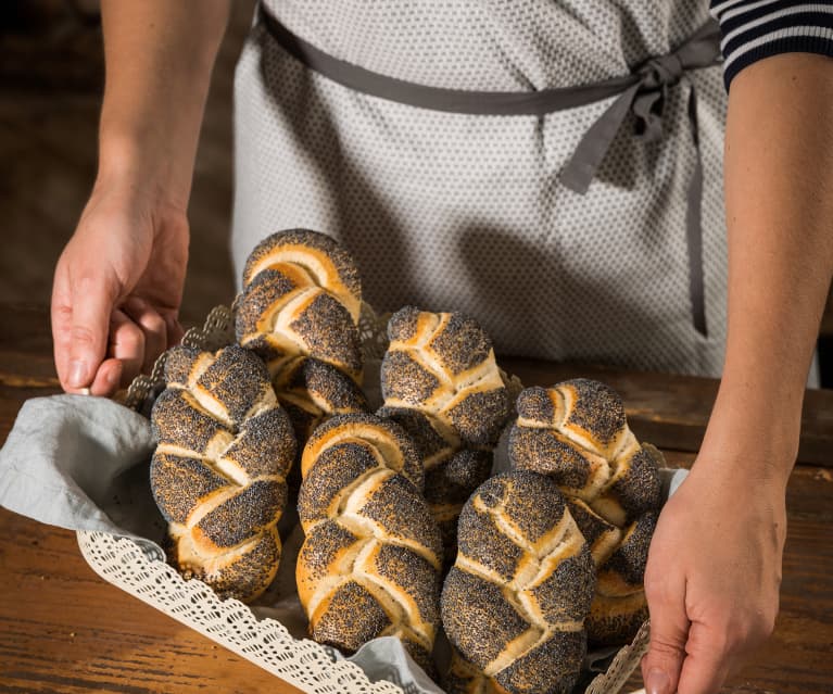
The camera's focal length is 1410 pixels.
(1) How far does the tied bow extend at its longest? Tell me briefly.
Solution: 9 inches.
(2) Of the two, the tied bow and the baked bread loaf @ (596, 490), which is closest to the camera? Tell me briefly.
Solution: The baked bread loaf sits closer.
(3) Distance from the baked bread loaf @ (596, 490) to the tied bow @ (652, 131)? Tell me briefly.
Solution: It comes to 13 inches.
